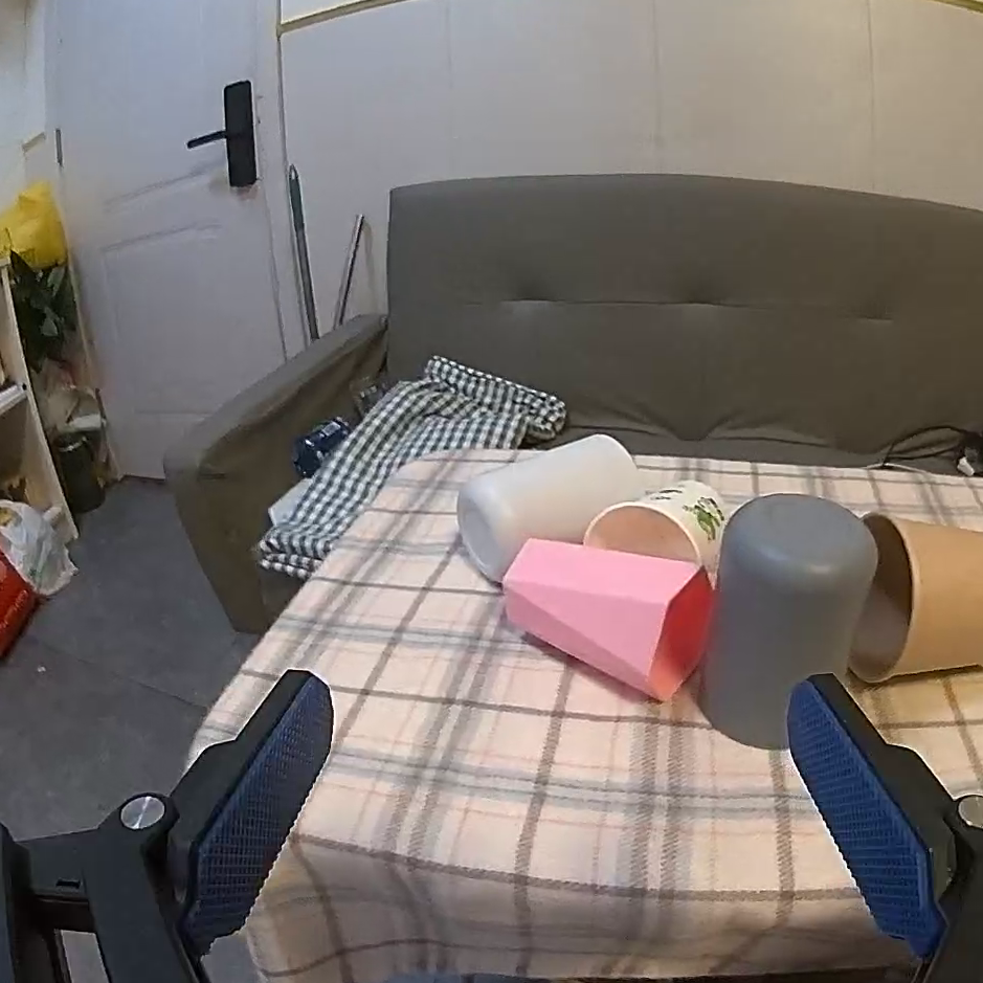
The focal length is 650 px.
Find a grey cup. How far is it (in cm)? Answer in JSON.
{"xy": [780, 615], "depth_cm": 24.5}
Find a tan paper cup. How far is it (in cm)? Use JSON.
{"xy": [947, 611], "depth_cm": 26.5}
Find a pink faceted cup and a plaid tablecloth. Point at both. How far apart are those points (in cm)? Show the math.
Pink faceted cup: at (607, 615), depth ~ 29.6 cm
Plaid tablecloth: at (562, 782), depth ~ 26.5 cm
Difference in the image plane ~ 7.4 cm
Depth difference = 29.6 - 26.5 = 3.1 cm
Distance = sqrt(difference in the image plane**2 + depth difference**2) = sqrt(7.4**2 + 3.1**2) = 8.0 cm
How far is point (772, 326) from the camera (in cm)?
101.9
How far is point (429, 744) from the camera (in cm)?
28.6
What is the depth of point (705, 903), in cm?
21.1
